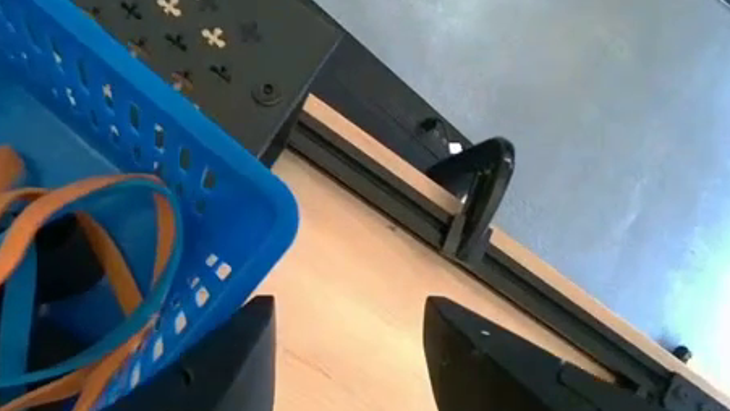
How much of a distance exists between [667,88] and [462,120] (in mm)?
608

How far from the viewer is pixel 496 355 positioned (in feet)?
0.260

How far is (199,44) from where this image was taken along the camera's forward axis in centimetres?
15.9

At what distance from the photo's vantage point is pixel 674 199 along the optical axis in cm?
146.6

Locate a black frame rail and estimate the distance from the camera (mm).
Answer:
[510,279], 336 mm

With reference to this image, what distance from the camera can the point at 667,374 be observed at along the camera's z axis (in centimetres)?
35.6

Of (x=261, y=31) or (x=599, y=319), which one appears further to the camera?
(x=599, y=319)

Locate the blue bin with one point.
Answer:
(115,120)

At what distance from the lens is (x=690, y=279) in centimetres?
145.3

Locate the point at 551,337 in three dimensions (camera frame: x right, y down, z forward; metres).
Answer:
(0.120, 0.086, 0.354)

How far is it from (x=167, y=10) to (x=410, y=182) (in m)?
0.191

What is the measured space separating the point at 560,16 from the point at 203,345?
151.9 centimetres

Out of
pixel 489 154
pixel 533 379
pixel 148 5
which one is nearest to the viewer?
pixel 533 379

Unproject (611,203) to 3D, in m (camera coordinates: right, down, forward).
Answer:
(0.616, -0.004, 1.406)

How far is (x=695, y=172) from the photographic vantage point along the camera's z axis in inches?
58.83

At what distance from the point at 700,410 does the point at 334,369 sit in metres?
0.240

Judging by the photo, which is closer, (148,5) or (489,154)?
(148,5)

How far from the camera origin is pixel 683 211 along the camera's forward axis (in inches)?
57.89

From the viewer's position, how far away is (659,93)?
148.7 centimetres
